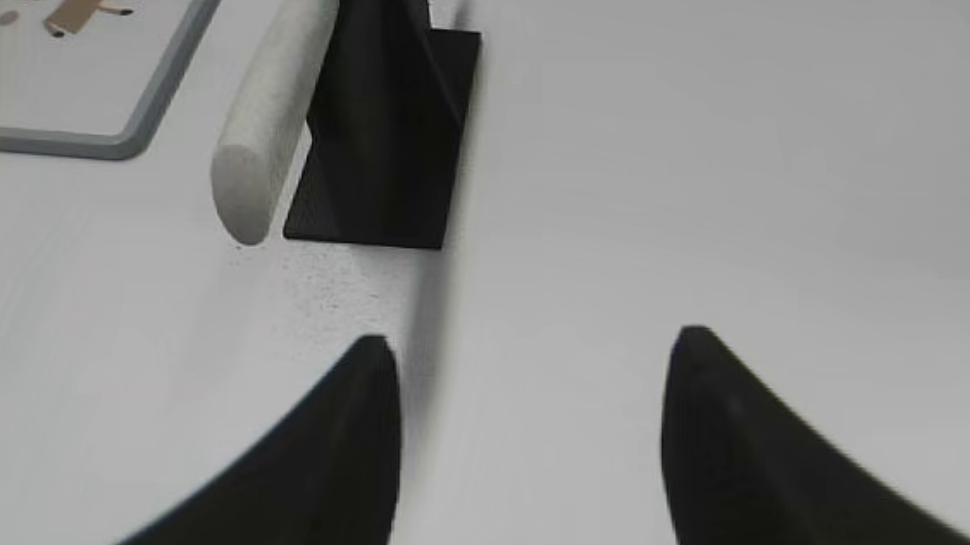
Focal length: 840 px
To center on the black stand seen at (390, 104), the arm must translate left.
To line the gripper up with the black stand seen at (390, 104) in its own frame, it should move 0.06 meters left and 0.04 meters down.
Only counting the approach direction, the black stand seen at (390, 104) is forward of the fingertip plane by 0.29 meters.
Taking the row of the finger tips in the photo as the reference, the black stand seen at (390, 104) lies above it.
